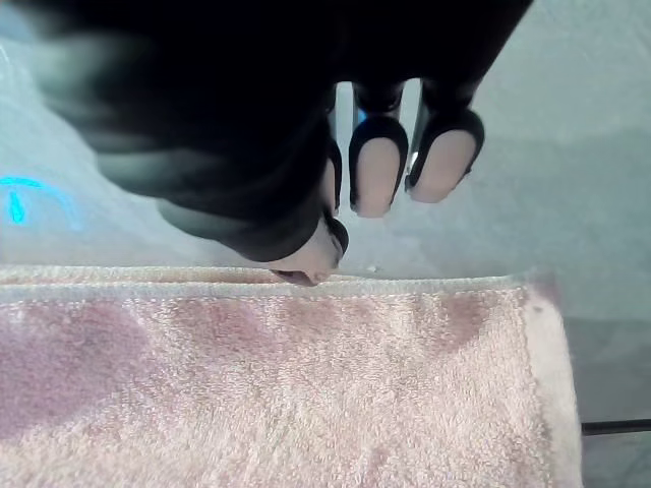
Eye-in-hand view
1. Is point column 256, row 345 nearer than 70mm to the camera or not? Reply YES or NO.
NO
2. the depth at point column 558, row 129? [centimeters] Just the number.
16.4
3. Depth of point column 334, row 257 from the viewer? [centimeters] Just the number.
11.0
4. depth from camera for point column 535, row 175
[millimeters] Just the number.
169
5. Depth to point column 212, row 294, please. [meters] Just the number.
0.172
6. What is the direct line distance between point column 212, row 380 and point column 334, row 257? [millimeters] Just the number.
105
